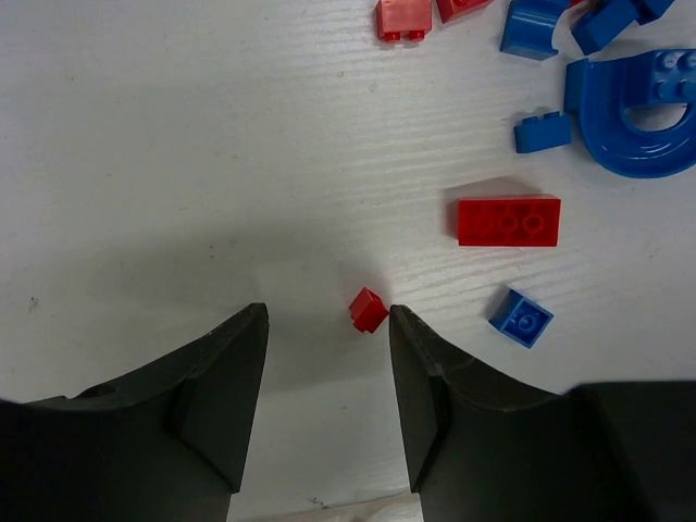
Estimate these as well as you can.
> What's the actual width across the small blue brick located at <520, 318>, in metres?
That'd be about 0.018m.
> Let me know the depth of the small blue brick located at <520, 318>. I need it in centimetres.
The depth is 15.8cm.
